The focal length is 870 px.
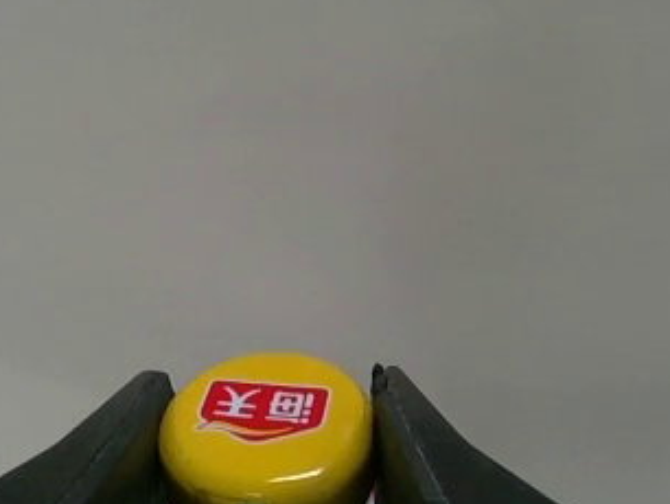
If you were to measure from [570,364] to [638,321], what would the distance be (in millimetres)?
34

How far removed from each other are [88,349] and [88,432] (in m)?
0.334

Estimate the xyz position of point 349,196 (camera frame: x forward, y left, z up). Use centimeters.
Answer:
(31.9, -0.5, 2.0)

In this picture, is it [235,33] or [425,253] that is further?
[425,253]

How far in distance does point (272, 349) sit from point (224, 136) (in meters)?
0.106

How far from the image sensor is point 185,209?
35.0 centimetres

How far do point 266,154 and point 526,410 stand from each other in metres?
0.148

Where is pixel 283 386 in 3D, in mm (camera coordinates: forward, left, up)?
(129, 8, -20)

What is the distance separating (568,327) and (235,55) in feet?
0.510

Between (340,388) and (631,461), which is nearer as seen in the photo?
(340,388)

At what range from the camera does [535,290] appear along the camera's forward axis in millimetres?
317

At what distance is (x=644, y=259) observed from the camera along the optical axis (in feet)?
0.966

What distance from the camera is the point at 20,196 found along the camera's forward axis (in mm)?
378

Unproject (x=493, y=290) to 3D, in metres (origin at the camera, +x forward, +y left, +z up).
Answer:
(0.323, -0.058, -0.014)

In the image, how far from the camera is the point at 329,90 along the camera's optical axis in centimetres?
29.7

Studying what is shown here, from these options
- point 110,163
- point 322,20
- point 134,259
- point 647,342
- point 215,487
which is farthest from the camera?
point 134,259

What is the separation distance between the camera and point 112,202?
0.362 m

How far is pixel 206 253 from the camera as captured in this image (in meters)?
0.362

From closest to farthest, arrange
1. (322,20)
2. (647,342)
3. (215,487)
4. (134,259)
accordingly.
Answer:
(215,487) → (322,20) → (647,342) → (134,259)

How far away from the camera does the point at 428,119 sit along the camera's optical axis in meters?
0.291

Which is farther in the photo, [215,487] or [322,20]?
[322,20]

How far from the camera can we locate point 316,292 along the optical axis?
1.162 feet

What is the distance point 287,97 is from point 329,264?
72 millimetres
